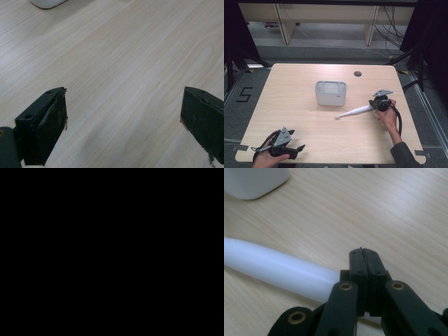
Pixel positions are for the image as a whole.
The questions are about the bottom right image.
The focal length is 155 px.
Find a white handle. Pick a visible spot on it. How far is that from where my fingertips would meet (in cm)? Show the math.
Where the fingertips would meet: pixel (359, 259), depth ≈ 11.2 cm
White handle: pixel (268, 267), depth ≈ 11.5 cm
Forward = object depth − fingertip depth = 11.5 − 11.2 = 0.3 cm
Right of the fingertips ≈ -6.8 cm
Down from the fingertips ≈ 0.6 cm
Distance = √(forward² + right² + down²) = √(0.3² + (-6.8)² + 0.6²) = 6.8 cm
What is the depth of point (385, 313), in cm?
7.2
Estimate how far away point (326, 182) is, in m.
0.187
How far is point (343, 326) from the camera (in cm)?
5.0
